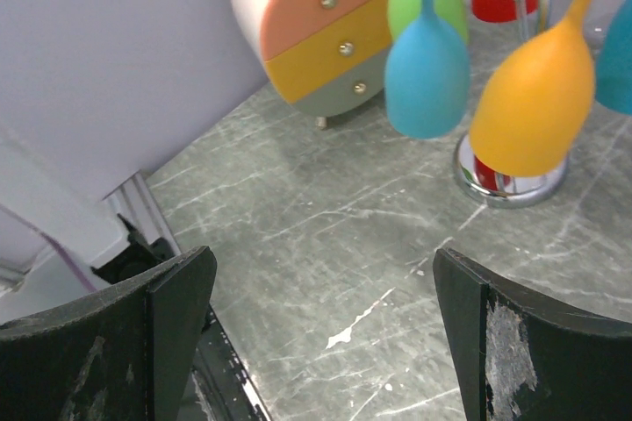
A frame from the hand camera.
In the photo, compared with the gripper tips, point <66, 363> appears lower.
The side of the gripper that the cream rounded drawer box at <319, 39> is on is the left.
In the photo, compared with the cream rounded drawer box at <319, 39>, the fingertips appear lower.
